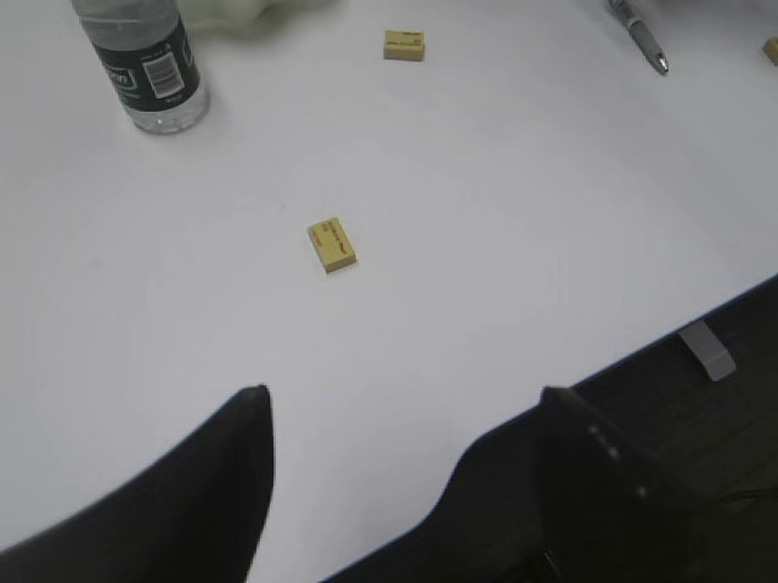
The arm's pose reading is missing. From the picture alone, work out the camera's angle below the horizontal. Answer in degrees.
62
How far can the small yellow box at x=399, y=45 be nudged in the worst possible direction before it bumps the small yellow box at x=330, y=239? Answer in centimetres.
16.9
